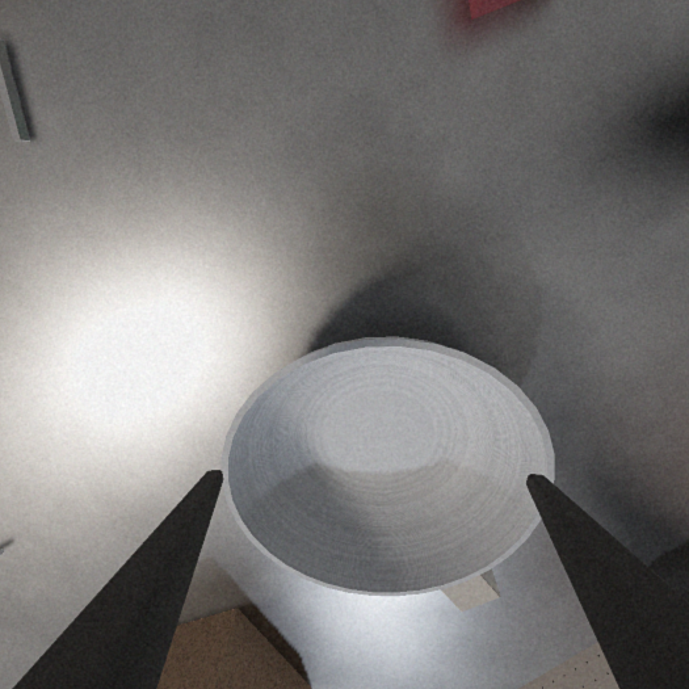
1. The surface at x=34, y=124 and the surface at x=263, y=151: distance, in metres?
About 0.093 m.
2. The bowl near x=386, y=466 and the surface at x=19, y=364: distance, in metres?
About 0.203 m.
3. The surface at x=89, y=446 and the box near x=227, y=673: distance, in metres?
About 0.169 m.
